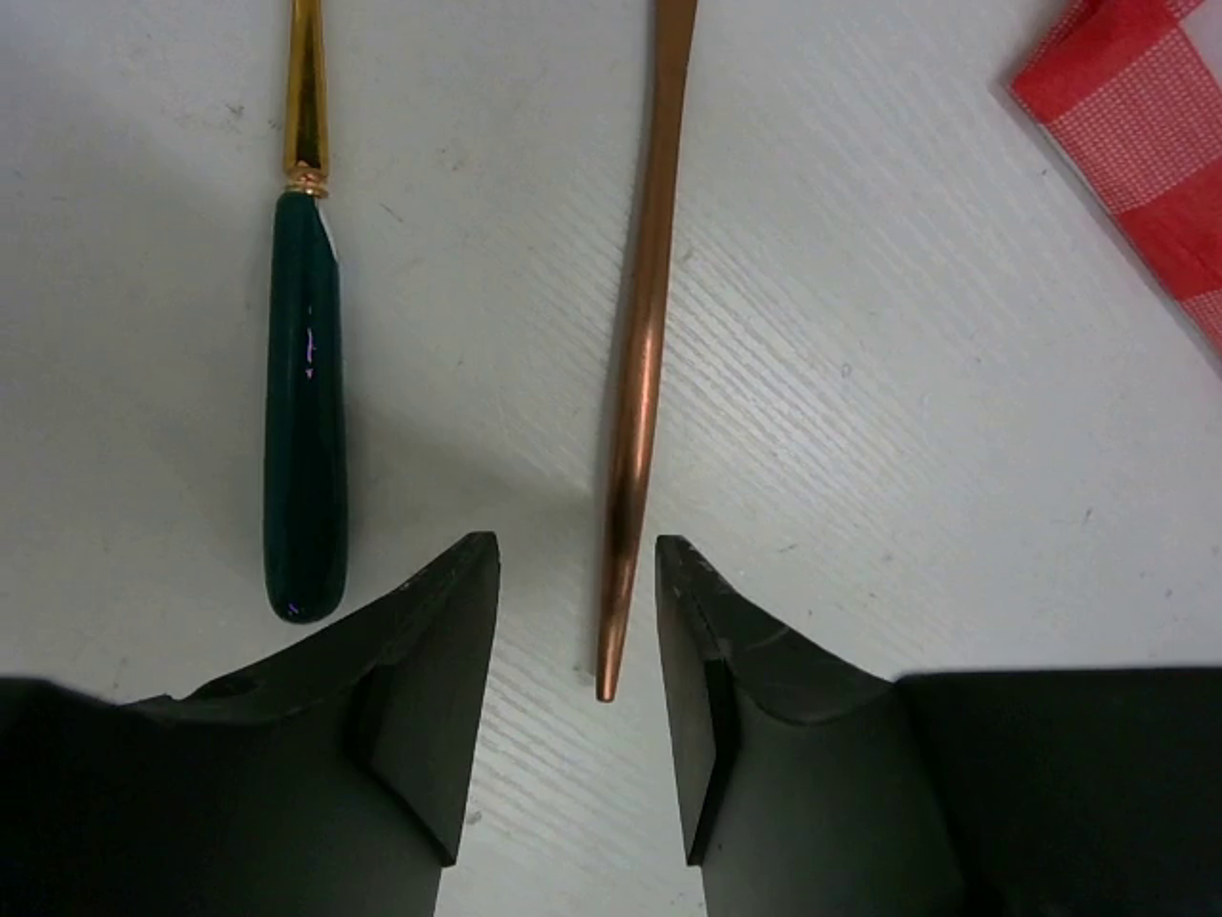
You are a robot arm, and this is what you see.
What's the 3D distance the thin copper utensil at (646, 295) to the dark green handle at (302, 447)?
about 8 cm
